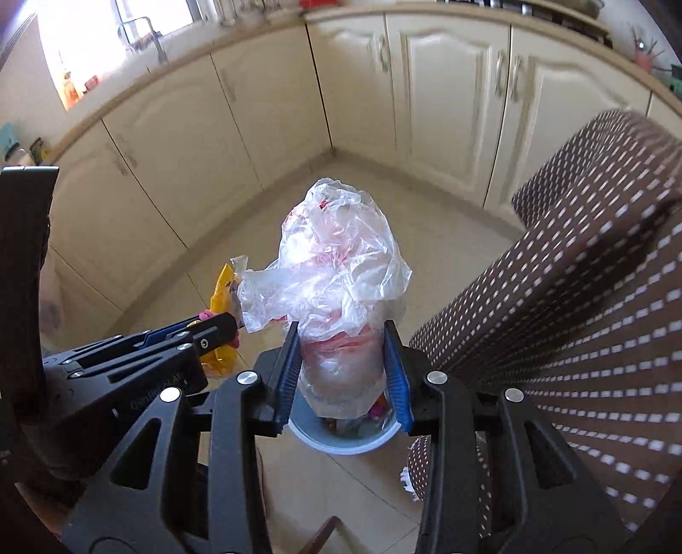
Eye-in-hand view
The distance between the lens and the spot at pixel (190, 223) is 0.96 m.
From the lens, the spot at pixel (319, 122) is about 1.17 m away.
From the camera's viewpoint, the farther of the spot at pixel (461, 135) and the spot at pixel (410, 412) is the spot at pixel (461, 135).
The z-distance from the camera to the spot at pixel (374, 126) is 1.01 m.
The estimated depth of the spot at pixel (314, 114) from the camera is 1.12 m.
The spot at pixel (535, 131) lies at roughly 0.53 m from the camera.
